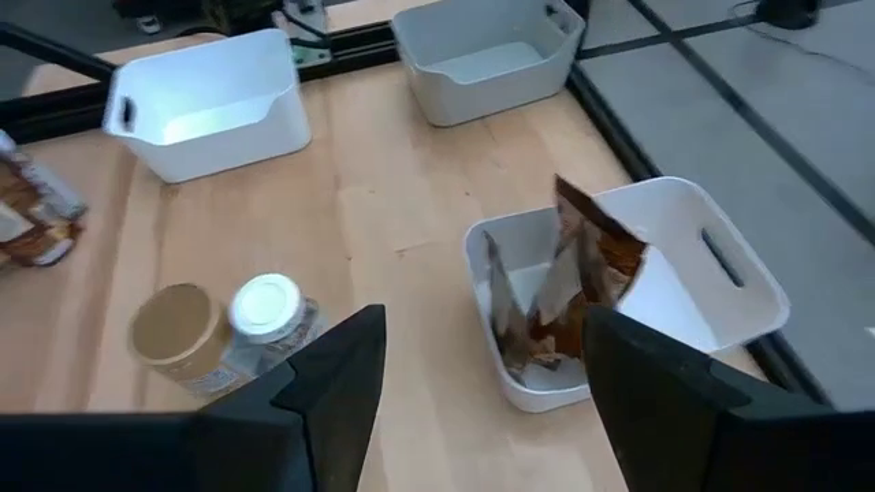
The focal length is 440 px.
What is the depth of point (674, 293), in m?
0.381
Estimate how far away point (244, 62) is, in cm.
54.2
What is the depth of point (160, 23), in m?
2.396
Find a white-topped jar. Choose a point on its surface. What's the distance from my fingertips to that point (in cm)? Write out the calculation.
Where the fingertips would meet: pixel (481, 322), depth ~ 10.9 cm
White-topped jar: pixel (275, 316), depth ~ 28.1 cm
Ahead = object depth - fingertip depth = 28.1 - 10.9 = 17.2 cm
Right of the fingertips ~ -11.5 cm
Down from the fingertips ~ 2.5 cm
Total distance = sqrt(ahead**2 + right**2 + down**2) = sqrt(17.2**2 + (-11.5)**2 + 2.5**2) = 20.8 cm
